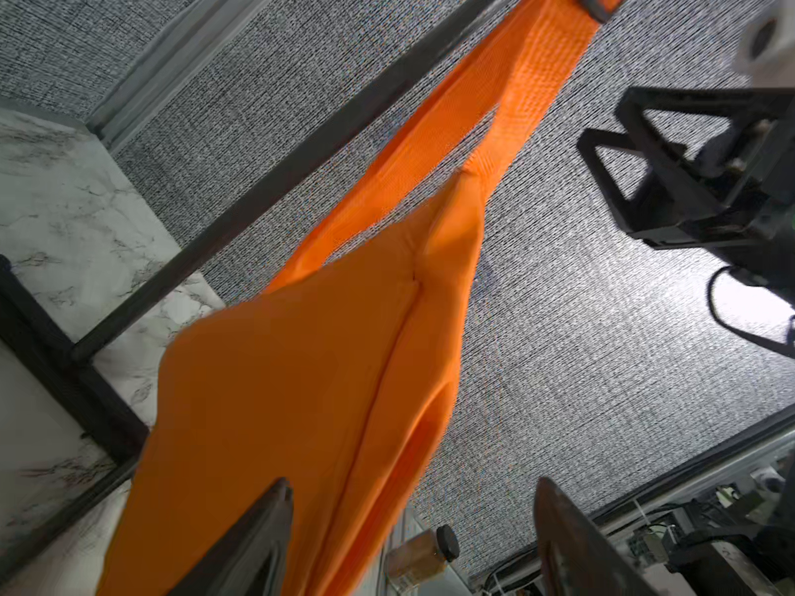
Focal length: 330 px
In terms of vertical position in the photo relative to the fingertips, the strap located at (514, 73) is further up.
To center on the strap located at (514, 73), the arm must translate right.
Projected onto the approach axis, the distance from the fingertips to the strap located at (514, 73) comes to 128 millimetres.
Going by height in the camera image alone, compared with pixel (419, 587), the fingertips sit higher.
